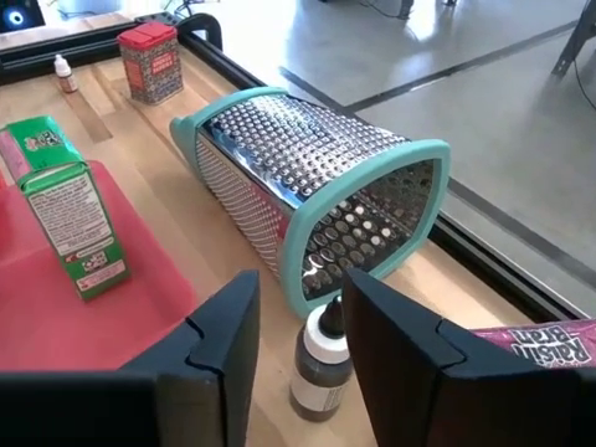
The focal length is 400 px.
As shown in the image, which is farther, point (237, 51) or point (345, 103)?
point (237, 51)

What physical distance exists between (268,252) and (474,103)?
2373mm

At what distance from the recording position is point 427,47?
279.4cm

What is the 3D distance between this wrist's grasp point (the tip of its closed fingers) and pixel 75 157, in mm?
197

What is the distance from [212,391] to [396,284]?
1.015 ft

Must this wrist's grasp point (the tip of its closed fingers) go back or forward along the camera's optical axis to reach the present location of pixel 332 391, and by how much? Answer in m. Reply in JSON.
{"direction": "forward", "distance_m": 0.120}

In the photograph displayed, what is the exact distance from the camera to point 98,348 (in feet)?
0.933

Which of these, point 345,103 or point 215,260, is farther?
point 345,103

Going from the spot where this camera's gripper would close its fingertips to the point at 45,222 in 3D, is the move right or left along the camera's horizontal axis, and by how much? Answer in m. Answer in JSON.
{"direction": "left", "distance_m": 0.160}

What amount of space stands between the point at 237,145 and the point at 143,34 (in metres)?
0.271

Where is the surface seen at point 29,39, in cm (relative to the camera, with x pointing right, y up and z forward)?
(-41.6, 28.5, 59.0)

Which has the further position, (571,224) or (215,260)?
(571,224)

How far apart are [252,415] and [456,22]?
3526 mm

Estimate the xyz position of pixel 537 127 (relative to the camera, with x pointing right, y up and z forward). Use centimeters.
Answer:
(126.2, 51.1, 221.1)

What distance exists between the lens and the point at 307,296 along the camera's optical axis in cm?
29.6

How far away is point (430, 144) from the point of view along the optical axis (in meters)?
0.281

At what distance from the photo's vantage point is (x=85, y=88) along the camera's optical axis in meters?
0.533

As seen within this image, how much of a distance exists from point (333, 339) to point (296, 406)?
0.294 feet

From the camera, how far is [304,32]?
286.6 centimetres

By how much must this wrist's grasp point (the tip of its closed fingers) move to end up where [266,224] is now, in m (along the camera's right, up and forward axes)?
(-0.026, 0.017, 0.173)

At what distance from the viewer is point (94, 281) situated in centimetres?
29.5

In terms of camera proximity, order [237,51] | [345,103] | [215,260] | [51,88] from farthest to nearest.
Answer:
1. [237,51]
2. [345,103]
3. [51,88]
4. [215,260]

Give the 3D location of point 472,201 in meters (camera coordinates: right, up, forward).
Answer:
(0.744, 0.094, 1.781)

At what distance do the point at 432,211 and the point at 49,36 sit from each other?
63.3 cm

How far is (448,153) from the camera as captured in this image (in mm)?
295

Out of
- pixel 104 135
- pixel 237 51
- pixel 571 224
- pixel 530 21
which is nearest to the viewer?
pixel 104 135

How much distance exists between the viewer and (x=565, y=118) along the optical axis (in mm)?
2285
